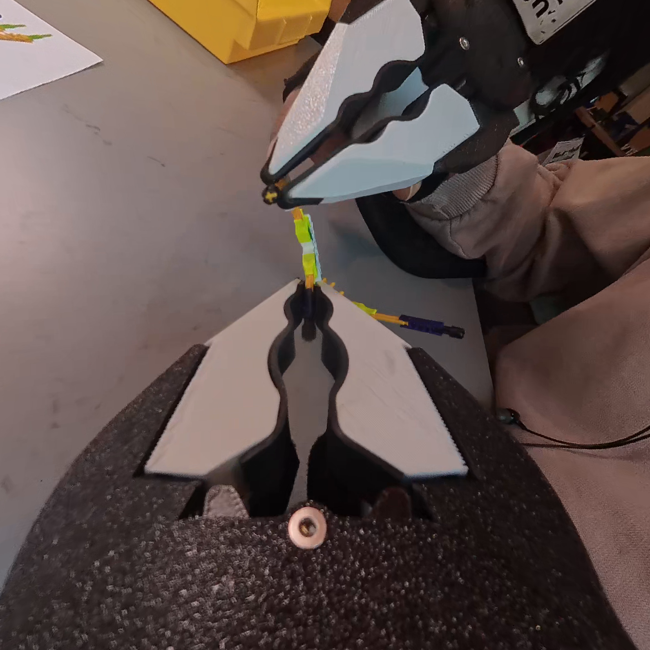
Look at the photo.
Estimate the real-world distance between the spot at 486,444 and the spot at 69,109. Measure in mm. Digits only.
281
does the camera sit more than 100 millimeters from the spot at 508,406
Reply YES or NO.
YES
From the camera, how far is the spot at 486,444 in mm? Digits only.
71
Depth of the spot at 69,109 from the viewer in mm? Digits only.
197
What's the distance between the spot at 323,125 and the spot at 118,396 in mm? Digits only.
137
depth check: the spot at 118,396 vs the spot at 323,125, which is farther
spot at 118,396
Which one is deeper in the image, the spot at 623,37 or the spot at 291,44?
spot at 623,37
